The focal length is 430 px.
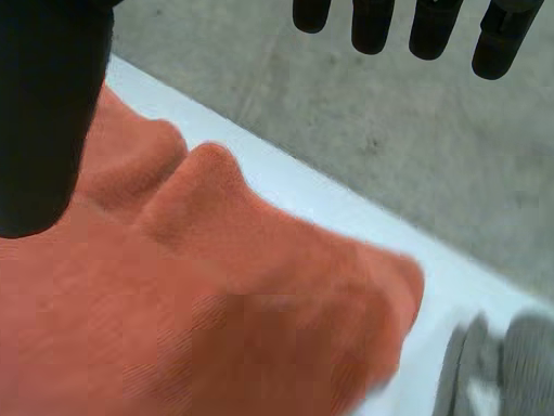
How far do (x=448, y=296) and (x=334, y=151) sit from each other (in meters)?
0.275

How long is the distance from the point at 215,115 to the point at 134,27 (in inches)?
8.62

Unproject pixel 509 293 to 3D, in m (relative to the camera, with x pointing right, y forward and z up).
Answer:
(0.302, 0.543, -0.111)

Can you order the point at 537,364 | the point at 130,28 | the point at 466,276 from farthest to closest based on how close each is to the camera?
the point at 130,28, the point at 466,276, the point at 537,364

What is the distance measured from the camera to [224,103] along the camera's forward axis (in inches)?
27.05

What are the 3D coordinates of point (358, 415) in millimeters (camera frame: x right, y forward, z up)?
(50, 261, -128)

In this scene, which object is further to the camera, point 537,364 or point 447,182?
point 447,182

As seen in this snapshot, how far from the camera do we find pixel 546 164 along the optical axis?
1.731 ft

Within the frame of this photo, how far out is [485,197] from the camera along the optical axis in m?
0.569

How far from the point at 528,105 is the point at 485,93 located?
0.175 ft

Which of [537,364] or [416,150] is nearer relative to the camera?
[537,364]

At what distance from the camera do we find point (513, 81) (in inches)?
20.28

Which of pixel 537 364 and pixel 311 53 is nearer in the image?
pixel 537 364

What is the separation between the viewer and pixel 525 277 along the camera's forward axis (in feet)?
1.896

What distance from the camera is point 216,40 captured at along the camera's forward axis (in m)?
0.666

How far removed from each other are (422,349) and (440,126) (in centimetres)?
33.4

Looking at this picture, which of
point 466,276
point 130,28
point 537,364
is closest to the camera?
point 537,364

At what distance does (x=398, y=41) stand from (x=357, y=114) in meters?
0.110

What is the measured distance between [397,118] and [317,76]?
0.131 meters

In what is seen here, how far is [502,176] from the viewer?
552 millimetres

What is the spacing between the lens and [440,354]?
342 millimetres

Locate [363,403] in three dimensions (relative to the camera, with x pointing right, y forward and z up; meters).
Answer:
(0.055, 0.270, -0.125)

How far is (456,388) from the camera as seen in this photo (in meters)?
0.295
